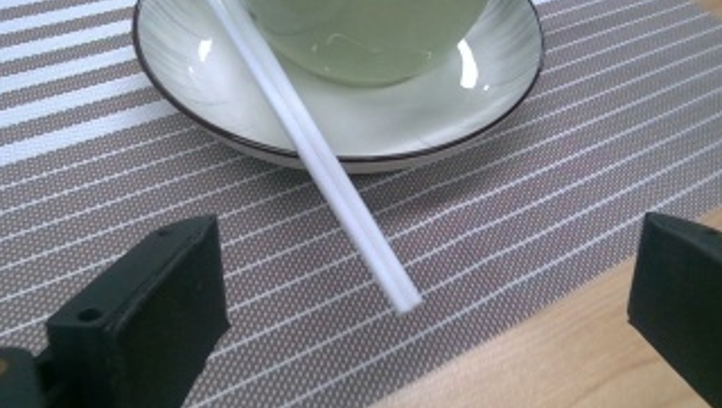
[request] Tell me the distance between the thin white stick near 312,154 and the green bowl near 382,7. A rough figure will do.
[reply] 6 centimetres
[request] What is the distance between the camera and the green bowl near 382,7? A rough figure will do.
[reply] 17 centimetres
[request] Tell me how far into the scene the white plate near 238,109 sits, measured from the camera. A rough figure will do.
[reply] 21 centimetres
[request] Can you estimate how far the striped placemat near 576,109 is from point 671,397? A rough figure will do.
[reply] 14 centimetres
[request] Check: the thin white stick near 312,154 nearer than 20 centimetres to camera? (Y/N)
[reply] Y
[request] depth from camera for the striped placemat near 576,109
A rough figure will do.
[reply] 24 centimetres
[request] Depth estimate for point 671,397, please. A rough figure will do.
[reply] 16 centimetres
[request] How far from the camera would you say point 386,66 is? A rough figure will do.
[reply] 20 centimetres
